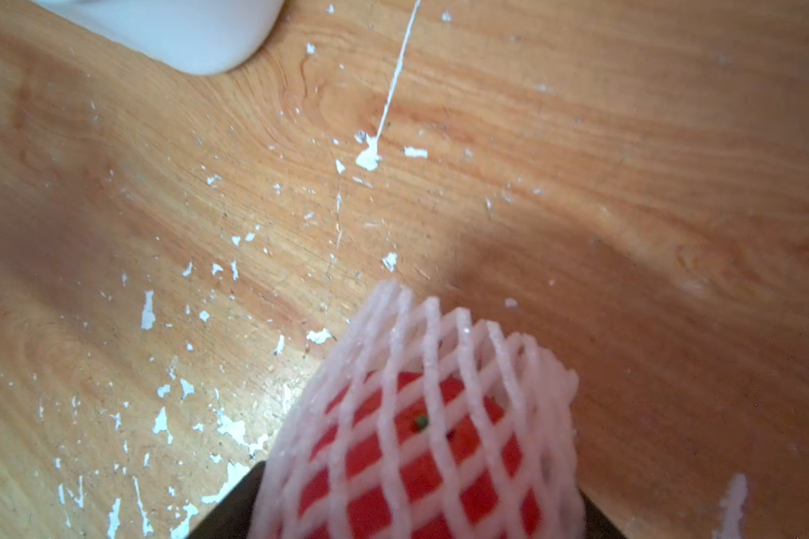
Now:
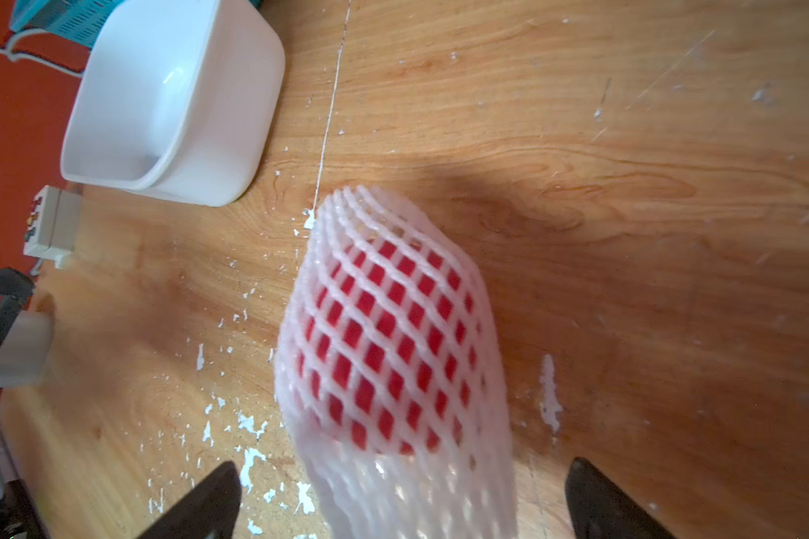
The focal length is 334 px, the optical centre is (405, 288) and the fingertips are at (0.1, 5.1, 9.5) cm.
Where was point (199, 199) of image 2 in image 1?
[151, 50]
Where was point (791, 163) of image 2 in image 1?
out of view
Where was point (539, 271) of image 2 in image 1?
[759, 362]
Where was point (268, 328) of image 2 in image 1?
[277, 305]
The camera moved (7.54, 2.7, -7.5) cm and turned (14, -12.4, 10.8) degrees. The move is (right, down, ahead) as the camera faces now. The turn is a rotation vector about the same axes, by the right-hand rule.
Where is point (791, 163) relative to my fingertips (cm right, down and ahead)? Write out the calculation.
Same point in image 1: out of view, so can't triangulate
Depth ~ 11.3 cm
Right of the camera ~ 13.2 cm
Down from the camera ~ -3.9 cm
Offset = (right, down, depth) - fingertips = (13.2, -3.9, 11.3) - (0.1, 5.1, 9.5) = (13.1, -9.0, 1.8) cm
Between the fingers? no
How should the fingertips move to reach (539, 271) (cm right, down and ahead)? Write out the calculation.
Same point in image 1: (759, 362)
Lens distortion: small
With the camera's turn undone = (759, 362) rotated by (-14, 12.4, -10.8) degrees = (1027, 388)
Disparity in x = 1027 - 539 = 488 px
Pixels from centre = 1027 - 405 = 622 px
Depth = (focal length * move right - pixels from centre * move ahead) / disparity = (334 * 7.54 - 622 * (-7.5)) / 488 = (2518.36 - (-4665)) / 488 = 7183.36 / 488 = 14.7 cm
Right of the camera = (x - centre x) * depth / focal length = (539 - 405) * 14.7 / 334 = 5.9 cm
Down from the camera = (y - centre y) * depth / focal length = (271 - 288) * 14.7 / 334 = -0.7 cm
Offset = (right, down, depth) - fingertips = (5.9, -0.7, 14.7) - (0.1, 5.1, 9.5) = (5.8, -5.8, 5.2) cm
Between the fingers? no
